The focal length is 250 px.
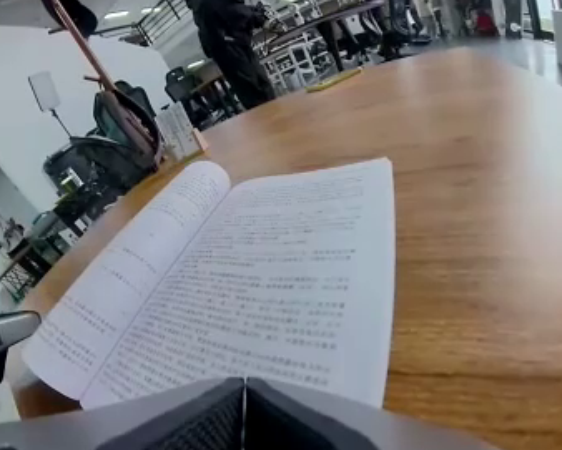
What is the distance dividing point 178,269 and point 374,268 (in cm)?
15.8

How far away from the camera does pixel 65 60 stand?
2493mm

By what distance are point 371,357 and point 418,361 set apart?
20 millimetres

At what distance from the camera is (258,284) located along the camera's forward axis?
15.8 centimetres

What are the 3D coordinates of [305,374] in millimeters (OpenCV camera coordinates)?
(12, 66, 101)

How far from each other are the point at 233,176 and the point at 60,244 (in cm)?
254.6

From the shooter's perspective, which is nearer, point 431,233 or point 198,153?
point 431,233

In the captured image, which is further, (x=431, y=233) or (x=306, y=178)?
(x=306, y=178)

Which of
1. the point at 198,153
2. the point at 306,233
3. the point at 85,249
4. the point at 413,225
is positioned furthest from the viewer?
the point at 198,153

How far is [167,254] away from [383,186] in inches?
7.58

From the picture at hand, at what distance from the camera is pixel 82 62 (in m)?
2.74

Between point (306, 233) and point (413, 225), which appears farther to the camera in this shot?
point (306, 233)

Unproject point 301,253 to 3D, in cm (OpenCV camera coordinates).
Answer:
(1.4, 1.9, 16.9)

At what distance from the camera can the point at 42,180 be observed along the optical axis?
2105mm

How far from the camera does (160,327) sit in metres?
0.15

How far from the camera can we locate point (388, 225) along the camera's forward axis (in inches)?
6.35

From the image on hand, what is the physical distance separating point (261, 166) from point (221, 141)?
32.5 cm

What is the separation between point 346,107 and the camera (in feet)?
1.39

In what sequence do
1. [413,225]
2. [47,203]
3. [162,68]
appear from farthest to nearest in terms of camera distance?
1. [162,68]
2. [47,203]
3. [413,225]

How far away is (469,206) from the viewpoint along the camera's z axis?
0.480ft

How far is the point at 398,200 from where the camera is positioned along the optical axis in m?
0.18

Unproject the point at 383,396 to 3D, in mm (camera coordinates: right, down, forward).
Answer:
(43, 66, 85)

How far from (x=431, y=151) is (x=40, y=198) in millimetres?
3334
